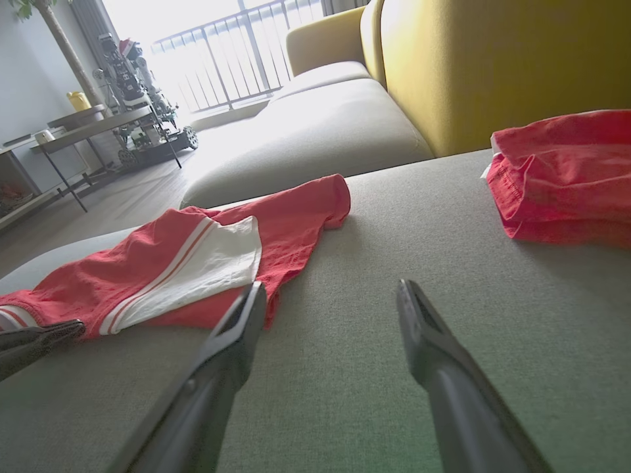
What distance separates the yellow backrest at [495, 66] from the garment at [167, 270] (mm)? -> 544 millimeters.
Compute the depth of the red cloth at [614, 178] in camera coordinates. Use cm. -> 20.6 centimeters.
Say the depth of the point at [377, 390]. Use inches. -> 7.2 inches.
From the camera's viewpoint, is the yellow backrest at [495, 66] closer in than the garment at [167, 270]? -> Nope.
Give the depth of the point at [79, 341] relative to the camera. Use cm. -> 28.7 centimeters.
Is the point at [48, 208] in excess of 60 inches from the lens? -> Yep.
